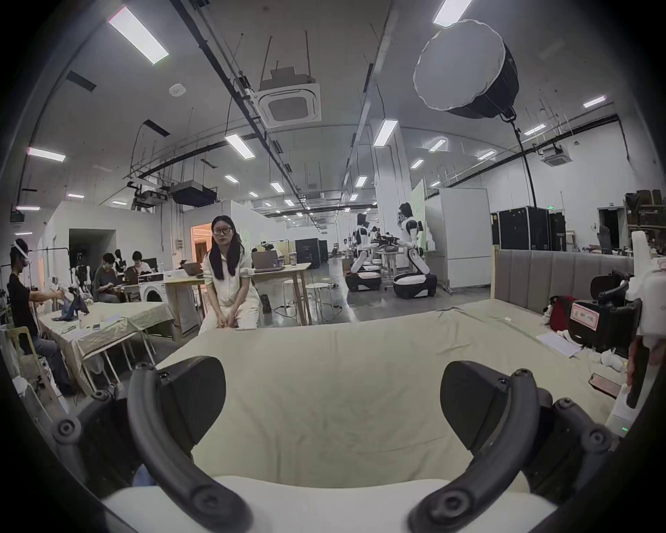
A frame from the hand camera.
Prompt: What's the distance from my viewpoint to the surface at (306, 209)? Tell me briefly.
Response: Roughly 7.83 m.

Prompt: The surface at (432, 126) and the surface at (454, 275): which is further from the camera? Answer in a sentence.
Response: It would be the surface at (432, 126).

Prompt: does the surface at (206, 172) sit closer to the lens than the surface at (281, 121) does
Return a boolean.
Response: false

